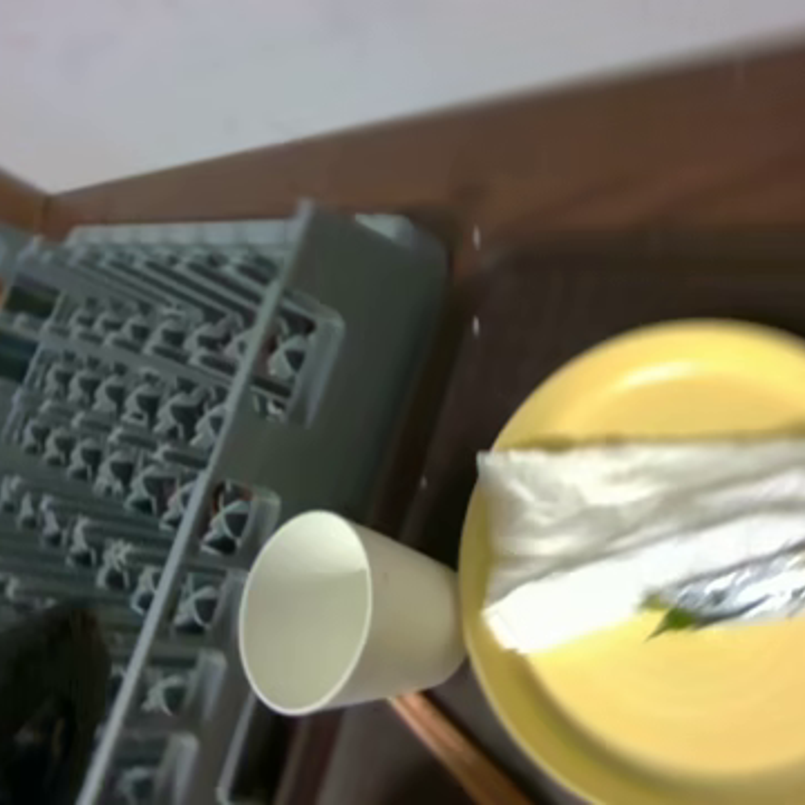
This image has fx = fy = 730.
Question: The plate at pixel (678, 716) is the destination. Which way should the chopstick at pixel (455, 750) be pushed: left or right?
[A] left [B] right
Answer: [B]

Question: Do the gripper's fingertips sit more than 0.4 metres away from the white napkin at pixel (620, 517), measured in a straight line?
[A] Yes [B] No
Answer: [B]

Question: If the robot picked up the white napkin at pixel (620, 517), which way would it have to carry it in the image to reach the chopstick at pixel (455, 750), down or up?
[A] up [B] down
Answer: [B]

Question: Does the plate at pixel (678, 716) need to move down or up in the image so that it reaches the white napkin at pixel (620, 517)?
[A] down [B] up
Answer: [B]

